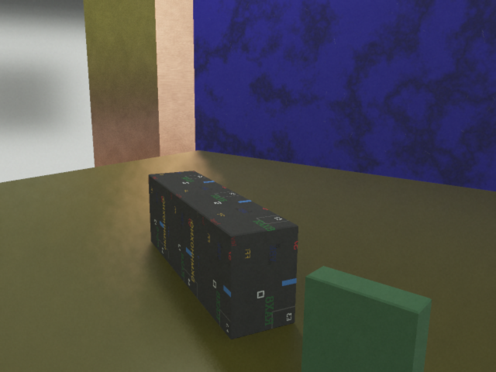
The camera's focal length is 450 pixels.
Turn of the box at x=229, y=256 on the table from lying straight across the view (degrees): 64
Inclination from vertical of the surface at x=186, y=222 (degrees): 0
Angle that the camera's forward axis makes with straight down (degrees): 77
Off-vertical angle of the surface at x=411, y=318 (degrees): 0
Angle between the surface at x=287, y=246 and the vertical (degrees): 0
